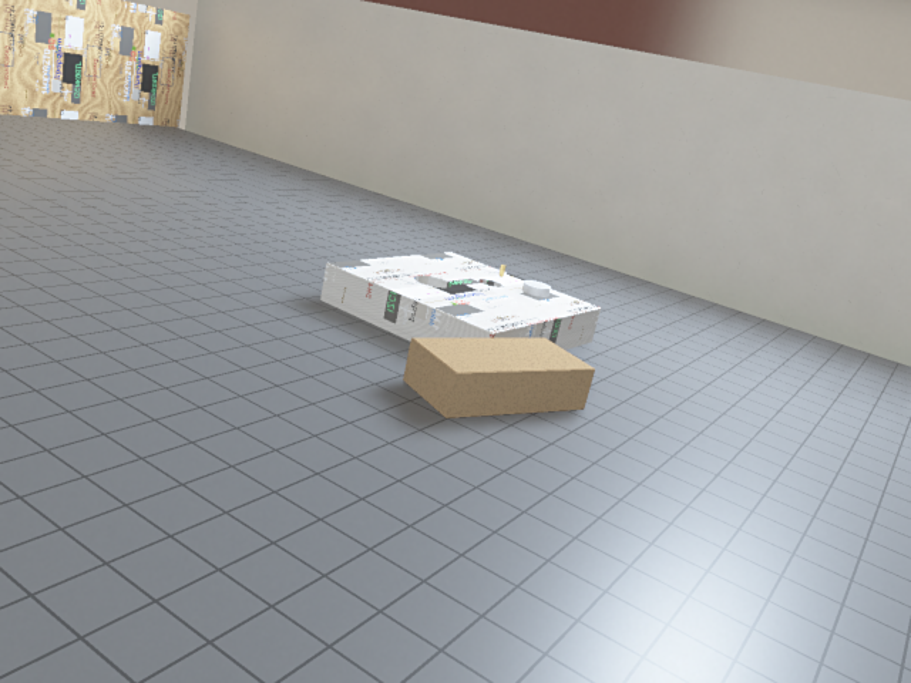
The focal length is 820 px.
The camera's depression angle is 18°.
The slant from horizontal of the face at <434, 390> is 90°.
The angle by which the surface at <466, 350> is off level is 0°.
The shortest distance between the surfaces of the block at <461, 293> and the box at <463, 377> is 0.006m.
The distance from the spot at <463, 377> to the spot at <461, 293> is 0.199m.
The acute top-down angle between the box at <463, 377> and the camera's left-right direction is 31°.
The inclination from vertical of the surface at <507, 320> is 89°.
